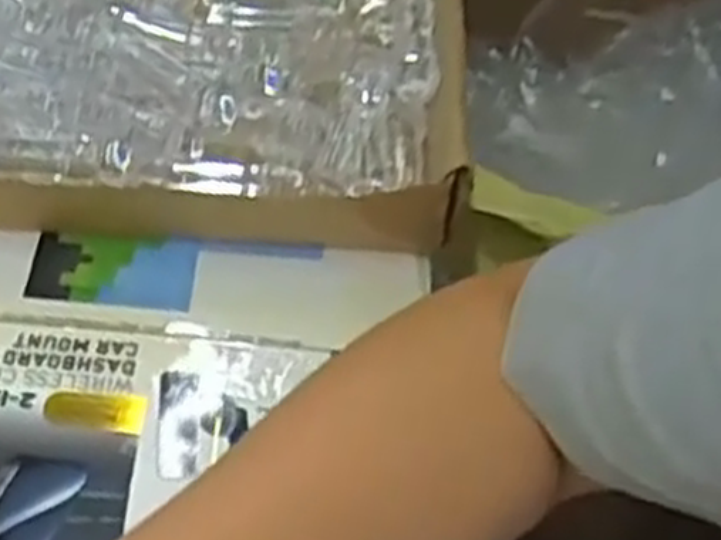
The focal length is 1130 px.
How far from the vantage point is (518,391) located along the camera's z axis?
40.9cm

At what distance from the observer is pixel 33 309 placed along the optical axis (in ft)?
1.632

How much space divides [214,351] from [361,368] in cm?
10.4

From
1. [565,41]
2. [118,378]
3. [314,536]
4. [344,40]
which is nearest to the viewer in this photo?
[314,536]

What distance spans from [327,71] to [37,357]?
208mm

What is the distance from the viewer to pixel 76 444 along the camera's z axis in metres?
0.459

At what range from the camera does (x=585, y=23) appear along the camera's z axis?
81.6 centimetres

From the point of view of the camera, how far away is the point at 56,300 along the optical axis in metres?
0.502

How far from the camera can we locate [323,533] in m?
0.387

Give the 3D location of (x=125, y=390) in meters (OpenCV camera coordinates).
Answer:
(-0.100, 0.052, 0.480)

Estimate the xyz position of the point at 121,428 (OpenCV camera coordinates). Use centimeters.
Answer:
(-9.9, 6.7, 46.8)

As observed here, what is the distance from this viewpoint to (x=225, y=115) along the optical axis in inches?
20.53

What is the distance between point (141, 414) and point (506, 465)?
0.506 feet

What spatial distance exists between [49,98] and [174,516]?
21.2cm

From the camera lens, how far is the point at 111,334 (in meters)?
0.494

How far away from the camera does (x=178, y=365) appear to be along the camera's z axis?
492mm

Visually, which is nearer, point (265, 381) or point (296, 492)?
point (296, 492)

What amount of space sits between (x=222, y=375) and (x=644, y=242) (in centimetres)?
18.6

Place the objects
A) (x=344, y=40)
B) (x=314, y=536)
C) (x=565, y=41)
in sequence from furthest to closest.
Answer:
1. (x=565, y=41)
2. (x=344, y=40)
3. (x=314, y=536)

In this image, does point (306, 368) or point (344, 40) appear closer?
point (306, 368)

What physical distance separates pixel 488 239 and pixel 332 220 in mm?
255

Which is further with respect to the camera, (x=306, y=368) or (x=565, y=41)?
(x=565, y=41)

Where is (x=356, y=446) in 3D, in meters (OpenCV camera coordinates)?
(-0.003, 0.060, 0.395)
